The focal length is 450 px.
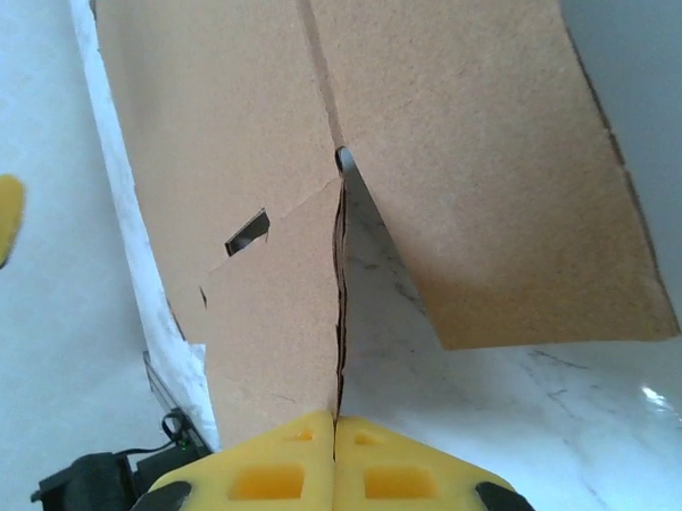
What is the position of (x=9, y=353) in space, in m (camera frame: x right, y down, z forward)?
(-0.486, 0.144, 0.638)

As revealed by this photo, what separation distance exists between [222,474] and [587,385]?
0.253ft

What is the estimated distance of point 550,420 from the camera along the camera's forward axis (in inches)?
4.15

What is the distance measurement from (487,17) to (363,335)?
11.1 cm

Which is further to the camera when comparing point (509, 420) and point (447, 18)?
point (509, 420)

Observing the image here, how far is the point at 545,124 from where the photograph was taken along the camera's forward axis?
0.082 m

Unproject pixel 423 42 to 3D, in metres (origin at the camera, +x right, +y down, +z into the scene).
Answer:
(0.018, -0.047, 0.100)

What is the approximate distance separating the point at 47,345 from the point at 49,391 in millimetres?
72

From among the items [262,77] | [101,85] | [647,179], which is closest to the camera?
[647,179]

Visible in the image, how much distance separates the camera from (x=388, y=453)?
0.236 feet

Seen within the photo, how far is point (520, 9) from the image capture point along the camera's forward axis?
81 millimetres

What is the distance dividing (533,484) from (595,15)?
0.107 m

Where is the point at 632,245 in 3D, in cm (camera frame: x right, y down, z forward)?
(4.9, -0.2, 7.5)

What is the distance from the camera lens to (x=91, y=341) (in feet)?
2.281

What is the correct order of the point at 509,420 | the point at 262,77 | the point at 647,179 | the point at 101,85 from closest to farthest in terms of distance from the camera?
1. the point at 647,179
2. the point at 509,420
3. the point at 262,77
4. the point at 101,85

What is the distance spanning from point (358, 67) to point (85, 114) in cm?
69.3

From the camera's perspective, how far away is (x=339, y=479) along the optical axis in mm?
64

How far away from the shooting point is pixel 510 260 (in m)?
0.092

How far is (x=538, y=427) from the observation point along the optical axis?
10.9 cm

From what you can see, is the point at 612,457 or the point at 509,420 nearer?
the point at 612,457

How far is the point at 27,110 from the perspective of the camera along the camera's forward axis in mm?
631

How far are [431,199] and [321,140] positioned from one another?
2.00 inches

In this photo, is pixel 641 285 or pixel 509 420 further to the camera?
pixel 509 420
